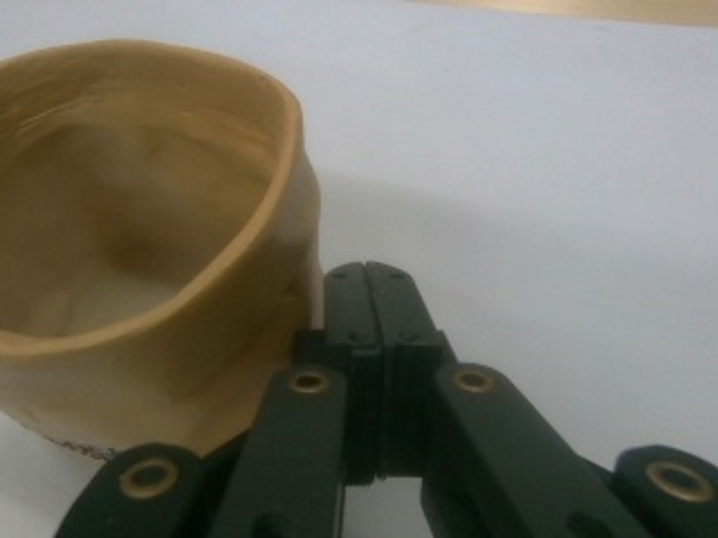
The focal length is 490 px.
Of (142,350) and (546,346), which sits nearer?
(142,350)

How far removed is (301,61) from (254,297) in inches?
7.35

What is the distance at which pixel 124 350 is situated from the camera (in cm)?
6.0

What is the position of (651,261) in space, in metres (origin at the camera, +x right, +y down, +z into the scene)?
(0.088, -0.002, 0.154)

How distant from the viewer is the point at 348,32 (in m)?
0.242

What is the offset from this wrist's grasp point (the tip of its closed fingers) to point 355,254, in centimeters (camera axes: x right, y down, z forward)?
(-0.1, -1.1, 4.8)

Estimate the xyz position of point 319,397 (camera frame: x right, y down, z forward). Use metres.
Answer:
(-0.005, 0.017, 0.066)

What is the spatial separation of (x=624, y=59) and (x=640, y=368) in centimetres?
14.7

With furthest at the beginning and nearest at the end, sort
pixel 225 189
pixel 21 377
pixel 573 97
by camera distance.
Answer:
pixel 573 97, pixel 225 189, pixel 21 377

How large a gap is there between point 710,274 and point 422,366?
0.387ft

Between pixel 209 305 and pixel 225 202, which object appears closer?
pixel 209 305

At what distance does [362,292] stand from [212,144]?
0.051 metres

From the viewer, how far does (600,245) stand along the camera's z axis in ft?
0.518

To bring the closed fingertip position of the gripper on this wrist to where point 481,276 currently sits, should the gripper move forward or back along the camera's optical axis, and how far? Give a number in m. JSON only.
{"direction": "forward", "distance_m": 0.040}

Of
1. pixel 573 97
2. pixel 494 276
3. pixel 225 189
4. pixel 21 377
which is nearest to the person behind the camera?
pixel 21 377

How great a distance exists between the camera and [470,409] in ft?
0.214

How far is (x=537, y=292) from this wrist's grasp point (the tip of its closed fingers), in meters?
0.064

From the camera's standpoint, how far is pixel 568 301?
0.481ft

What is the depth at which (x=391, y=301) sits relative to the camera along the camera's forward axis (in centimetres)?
9.1

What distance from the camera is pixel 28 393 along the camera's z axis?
64 mm

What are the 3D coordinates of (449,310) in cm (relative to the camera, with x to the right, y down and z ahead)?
(2.6, 1.2, 14.6)

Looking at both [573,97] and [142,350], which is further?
[573,97]

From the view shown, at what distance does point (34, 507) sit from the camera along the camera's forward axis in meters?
0.117

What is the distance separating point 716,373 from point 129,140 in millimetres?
159

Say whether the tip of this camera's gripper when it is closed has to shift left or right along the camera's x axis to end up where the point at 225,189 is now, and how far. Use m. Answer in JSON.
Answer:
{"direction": "left", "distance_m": 0.035}

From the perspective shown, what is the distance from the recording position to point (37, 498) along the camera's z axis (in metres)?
0.118

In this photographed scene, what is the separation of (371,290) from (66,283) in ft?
0.280
